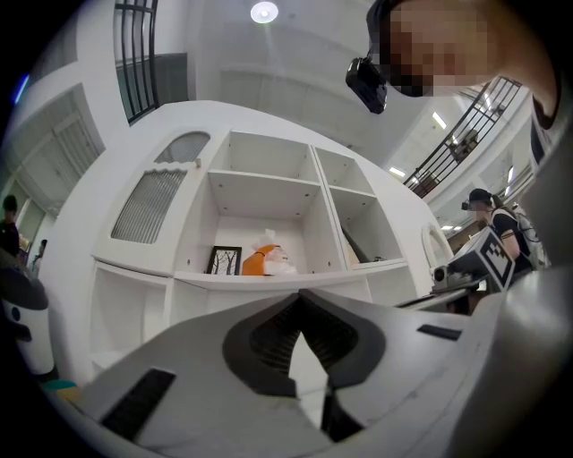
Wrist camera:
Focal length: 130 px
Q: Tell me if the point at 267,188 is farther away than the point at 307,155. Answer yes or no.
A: No.
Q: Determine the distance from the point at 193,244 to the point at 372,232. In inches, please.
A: 26.3 in.
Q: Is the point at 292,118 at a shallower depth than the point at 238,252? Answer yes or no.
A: No.
